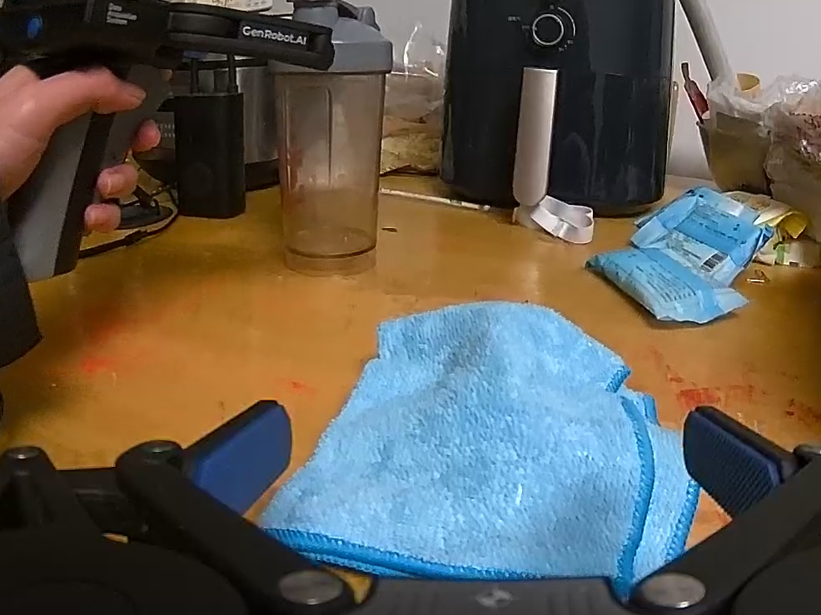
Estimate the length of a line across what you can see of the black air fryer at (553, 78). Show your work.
Physical size ≈ 24.8 cm
Edge pixels: (446, 72), (670, 86)
Size in the image = √((670 - 446)² + (86 - 72)²) = 224 px
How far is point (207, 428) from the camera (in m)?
0.266
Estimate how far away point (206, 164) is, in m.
0.568
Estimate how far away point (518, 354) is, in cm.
24.9
